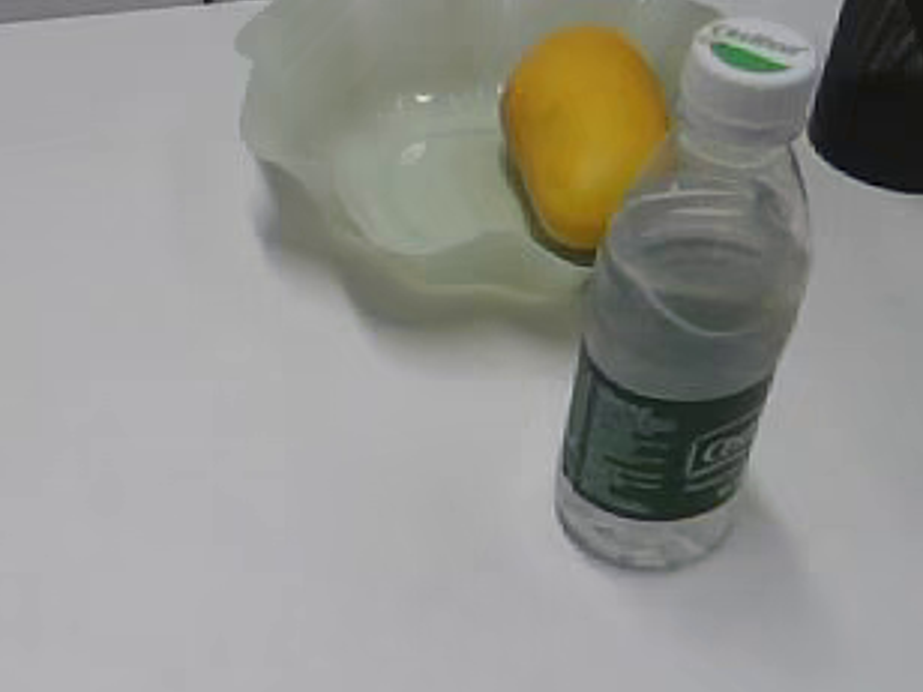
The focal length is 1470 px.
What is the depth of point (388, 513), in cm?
47.7
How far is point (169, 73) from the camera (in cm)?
65.5
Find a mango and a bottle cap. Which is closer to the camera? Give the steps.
Mango: at (579, 106), depth: about 55.8 cm
Bottle cap: at (747, 82), depth: about 35.3 cm
Compare the depths: 35.3 < 55.8
Closer to the camera: bottle cap
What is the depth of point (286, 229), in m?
0.579
